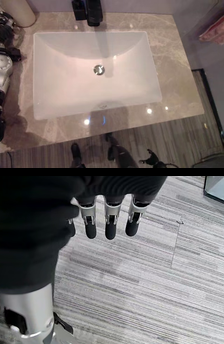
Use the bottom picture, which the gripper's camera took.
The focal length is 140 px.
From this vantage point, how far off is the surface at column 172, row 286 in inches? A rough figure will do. 25 inches
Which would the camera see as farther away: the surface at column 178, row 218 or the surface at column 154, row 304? The surface at column 178, row 218
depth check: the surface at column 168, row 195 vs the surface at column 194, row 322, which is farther The surface at column 168, row 195
